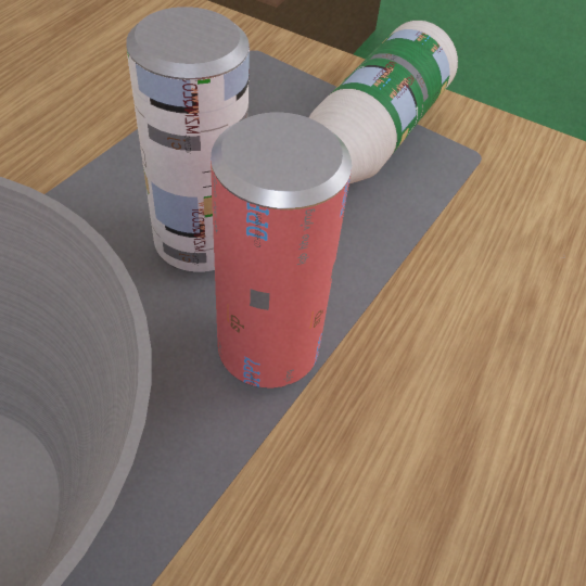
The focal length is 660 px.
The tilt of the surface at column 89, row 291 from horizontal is 67 degrees.
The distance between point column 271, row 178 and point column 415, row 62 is 9.6in.
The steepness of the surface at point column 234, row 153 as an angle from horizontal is 0 degrees.
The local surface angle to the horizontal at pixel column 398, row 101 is 42 degrees.
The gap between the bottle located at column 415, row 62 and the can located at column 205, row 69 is 1.1in.
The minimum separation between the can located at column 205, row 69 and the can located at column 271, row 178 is 1.2in.
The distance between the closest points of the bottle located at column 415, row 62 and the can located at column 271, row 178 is 2.5in.
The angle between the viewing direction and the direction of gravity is 38 degrees.
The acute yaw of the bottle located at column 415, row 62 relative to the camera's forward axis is 26 degrees.
